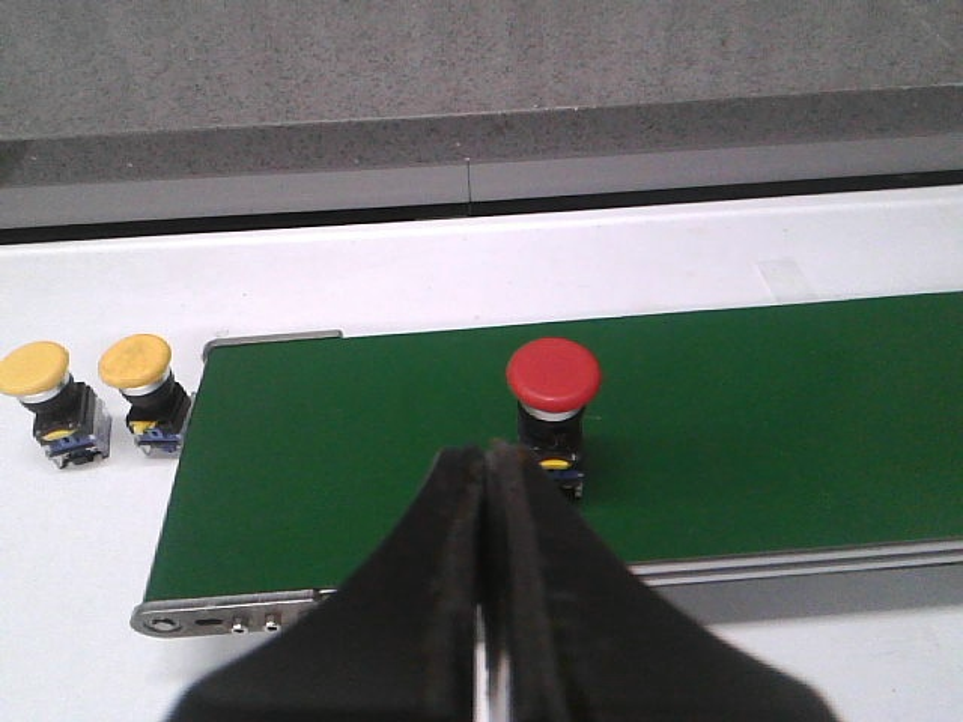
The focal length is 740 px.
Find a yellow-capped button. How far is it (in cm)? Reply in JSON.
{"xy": [32, 369], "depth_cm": 40.8}
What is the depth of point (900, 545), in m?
0.32
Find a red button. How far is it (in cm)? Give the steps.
Position in the image: (552, 375)
Opposite edges: (509, 363), (599, 386)
Size in pixels = √((599 - 509)² + (386 - 363)²) = 93 px
Real size ≈ 3.8 cm
Distance from the camera = focal length · real size / size in pixels = 740 · 3.8 / 93 = 30.2 cm
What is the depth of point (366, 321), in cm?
52.5
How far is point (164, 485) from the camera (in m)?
0.44
